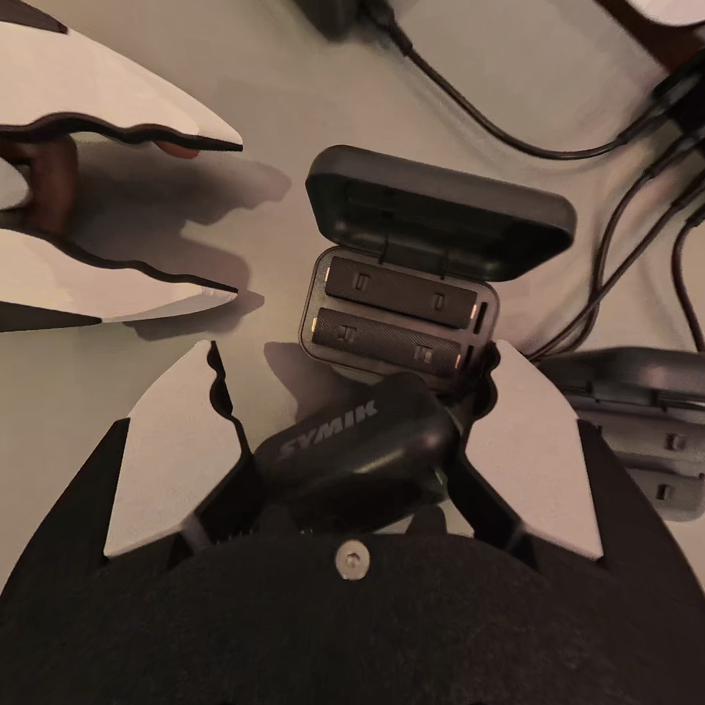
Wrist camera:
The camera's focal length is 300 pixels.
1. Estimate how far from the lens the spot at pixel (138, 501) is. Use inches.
The estimated depth of the spot at pixel (138, 501) from the camera is 2.4 inches.
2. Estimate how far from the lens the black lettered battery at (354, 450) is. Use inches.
The estimated depth of the black lettered battery at (354, 450) from the camera is 3.4 inches.
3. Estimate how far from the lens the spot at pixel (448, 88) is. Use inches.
The estimated depth of the spot at pixel (448, 88) from the camera is 5.7 inches.
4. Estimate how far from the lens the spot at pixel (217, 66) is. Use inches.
The estimated depth of the spot at pixel (217, 66) from the camera is 6.3 inches.
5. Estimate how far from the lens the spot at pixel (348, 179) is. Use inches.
The estimated depth of the spot at pixel (348, 179) from the camera is 3.1 inches.
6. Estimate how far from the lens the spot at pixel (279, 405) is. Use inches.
The estimated depth of the spot at pixel (279, 405) from the camera is 7.0 inches.
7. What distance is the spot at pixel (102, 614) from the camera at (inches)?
Looking through the camera, the spot at pixel (102, 614) is about 1.8 inches away.
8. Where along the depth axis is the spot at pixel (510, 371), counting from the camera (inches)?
The depth of the spot at pixel (510, 371) is 3.9 inches.
